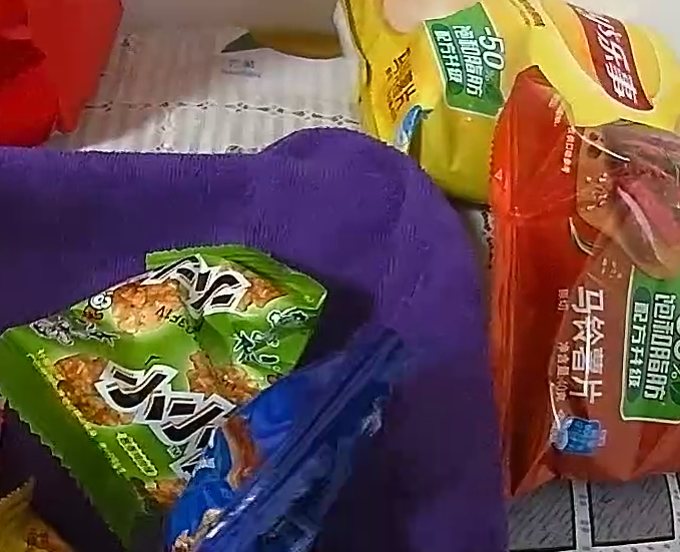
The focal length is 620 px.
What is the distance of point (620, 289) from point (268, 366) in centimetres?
9.6

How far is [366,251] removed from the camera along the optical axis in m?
0.164

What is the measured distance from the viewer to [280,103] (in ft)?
0.820

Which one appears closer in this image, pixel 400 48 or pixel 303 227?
pixel 303 227

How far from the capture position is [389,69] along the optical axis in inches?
8.39

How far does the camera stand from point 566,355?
0.152 metres

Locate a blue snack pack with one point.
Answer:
(254, 500)

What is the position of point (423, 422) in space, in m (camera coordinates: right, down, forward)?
(0.019, 0.032, 0.136)

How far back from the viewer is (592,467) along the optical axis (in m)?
0.156

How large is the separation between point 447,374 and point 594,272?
0.051 meters

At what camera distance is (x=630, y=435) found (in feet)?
0.511

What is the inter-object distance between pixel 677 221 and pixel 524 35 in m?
0.089

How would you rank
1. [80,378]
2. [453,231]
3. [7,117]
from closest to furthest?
[80,378]
[453,231]
[7,117]

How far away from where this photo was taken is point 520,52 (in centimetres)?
20.2

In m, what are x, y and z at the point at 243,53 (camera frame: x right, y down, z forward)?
(-0.039, -0.102, 0.267)

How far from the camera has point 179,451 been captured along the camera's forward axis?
0.407ft

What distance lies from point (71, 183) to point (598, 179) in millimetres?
150

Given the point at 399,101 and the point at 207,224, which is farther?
the point at 399,101

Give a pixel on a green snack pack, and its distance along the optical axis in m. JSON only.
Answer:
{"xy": [154, 350], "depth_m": 0.126}
